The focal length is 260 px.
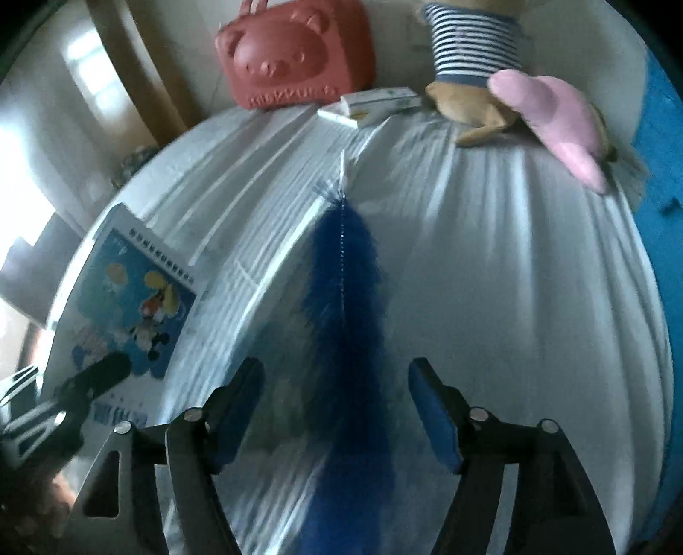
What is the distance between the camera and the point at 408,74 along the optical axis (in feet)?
1.313

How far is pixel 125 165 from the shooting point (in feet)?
2.479

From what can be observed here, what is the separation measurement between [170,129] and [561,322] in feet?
3.233

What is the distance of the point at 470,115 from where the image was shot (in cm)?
29.0

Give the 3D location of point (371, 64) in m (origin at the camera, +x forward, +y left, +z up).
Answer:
(0.349, -0.065, 0.415)

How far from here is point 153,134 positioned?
563mm

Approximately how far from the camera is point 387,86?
1.452ft

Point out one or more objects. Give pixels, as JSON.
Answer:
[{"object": "blue brush", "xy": [342, 299]}, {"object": "white cloth", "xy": [512, 299]}]

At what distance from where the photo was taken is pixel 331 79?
35.9 cm

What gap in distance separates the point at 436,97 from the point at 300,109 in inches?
10.20

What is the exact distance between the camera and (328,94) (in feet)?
1.278

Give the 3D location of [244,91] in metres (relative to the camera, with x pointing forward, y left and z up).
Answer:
(0.423, 0.195, 0.428)

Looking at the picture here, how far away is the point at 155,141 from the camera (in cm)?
61.5
